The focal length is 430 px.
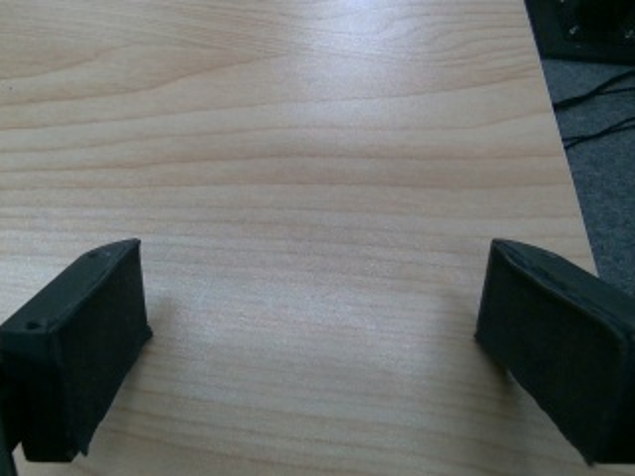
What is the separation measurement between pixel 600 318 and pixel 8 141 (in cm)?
15.2

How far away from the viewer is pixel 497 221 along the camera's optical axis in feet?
0.404

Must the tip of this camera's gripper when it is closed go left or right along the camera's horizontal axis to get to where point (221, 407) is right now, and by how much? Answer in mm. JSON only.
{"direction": "left", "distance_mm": 19}

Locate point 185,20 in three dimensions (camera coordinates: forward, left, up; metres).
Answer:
(0.155, 0.049, 0.081)

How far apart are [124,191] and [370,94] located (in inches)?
3.29

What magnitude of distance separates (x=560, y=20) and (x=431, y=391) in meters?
1.599

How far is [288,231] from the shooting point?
4.59 inches

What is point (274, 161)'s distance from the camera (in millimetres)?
127

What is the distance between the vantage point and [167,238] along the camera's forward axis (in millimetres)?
112

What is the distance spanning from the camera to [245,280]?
10.8cm

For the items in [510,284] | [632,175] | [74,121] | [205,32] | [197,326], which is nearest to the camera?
[510,284]

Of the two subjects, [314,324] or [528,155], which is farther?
[528,155]

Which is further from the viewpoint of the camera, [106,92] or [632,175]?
[632,175]

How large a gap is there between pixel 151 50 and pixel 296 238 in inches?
3.56

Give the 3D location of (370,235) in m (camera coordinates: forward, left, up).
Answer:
(0.118, -0.014, 0.001)

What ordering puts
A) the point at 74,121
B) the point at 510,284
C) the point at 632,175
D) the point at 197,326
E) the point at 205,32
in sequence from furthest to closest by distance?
the point at 632,175, the point at 205,32, the point at 74,121, the point at 197,326, the point at 510,284

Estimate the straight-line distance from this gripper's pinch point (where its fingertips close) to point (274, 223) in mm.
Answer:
15

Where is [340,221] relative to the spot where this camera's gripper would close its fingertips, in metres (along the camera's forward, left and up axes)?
(0.006, -0.008, 0.011)

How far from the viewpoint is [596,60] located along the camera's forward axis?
129.7cm

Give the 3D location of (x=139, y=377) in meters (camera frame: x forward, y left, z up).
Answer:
(0.095, 0.041, -0.032)

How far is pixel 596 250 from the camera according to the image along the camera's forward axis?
39.17 inches

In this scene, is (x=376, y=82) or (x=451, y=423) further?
(x=376, y=82)

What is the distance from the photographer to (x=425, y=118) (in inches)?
5.51

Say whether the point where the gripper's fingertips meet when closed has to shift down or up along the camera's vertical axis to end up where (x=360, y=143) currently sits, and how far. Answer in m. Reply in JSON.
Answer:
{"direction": "up", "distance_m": 0.035}

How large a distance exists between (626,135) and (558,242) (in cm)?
129.9

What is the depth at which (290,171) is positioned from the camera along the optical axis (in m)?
0.126

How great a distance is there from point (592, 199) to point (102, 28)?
1.160m
